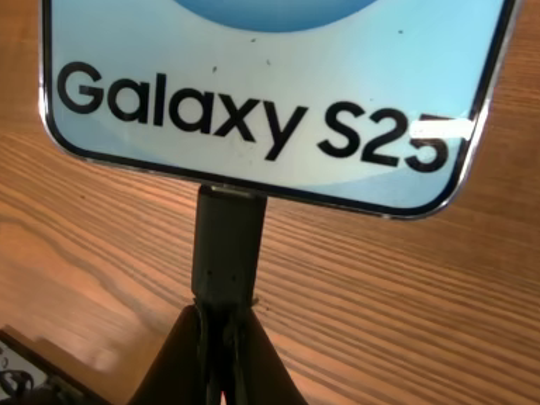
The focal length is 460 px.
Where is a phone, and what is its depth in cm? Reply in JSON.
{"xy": [274, 38], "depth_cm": 6.4}
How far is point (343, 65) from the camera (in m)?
0.06
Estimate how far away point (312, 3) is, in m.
0.06
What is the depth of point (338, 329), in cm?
36.2
